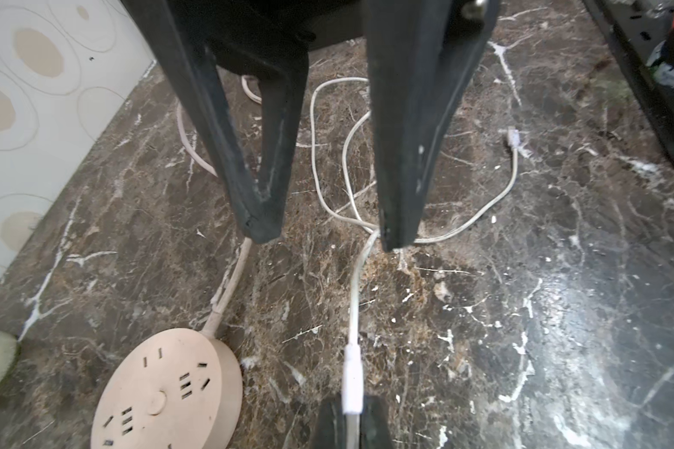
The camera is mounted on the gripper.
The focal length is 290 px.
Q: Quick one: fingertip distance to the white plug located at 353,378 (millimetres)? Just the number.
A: 12
